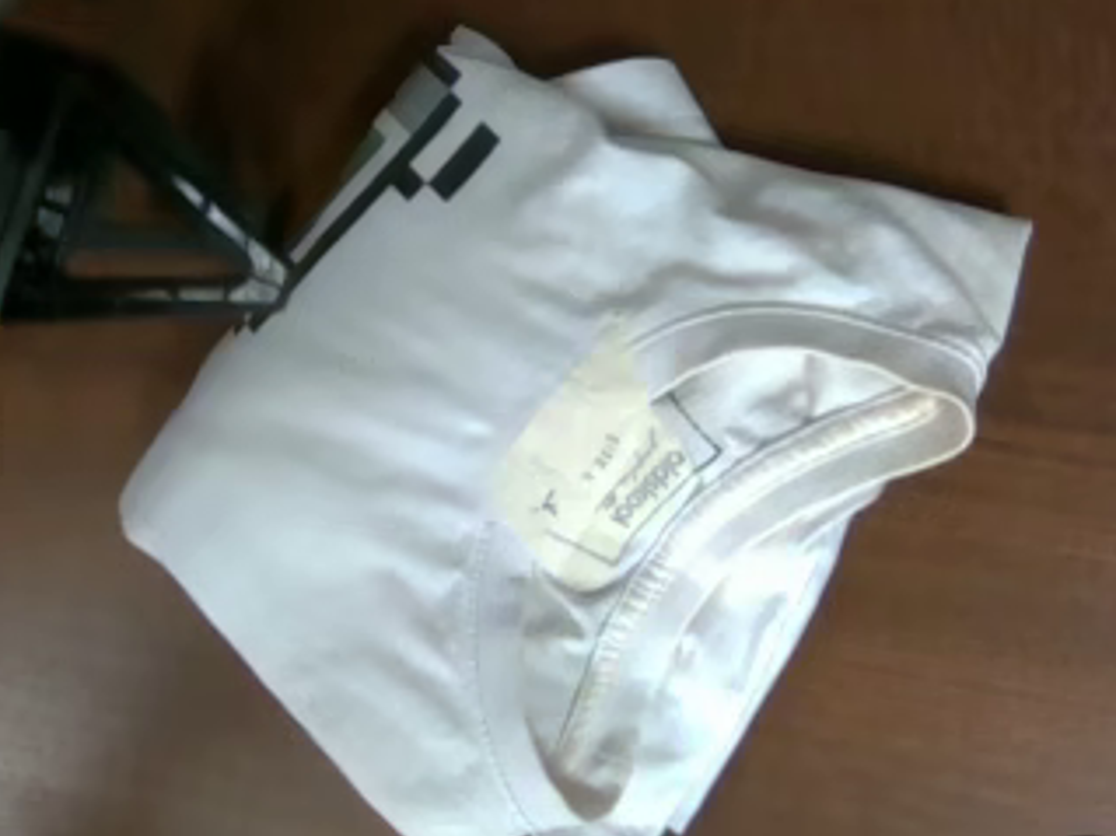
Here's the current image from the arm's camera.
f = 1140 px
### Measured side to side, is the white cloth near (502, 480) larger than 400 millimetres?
No.

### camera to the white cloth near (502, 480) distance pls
352 millimetres.

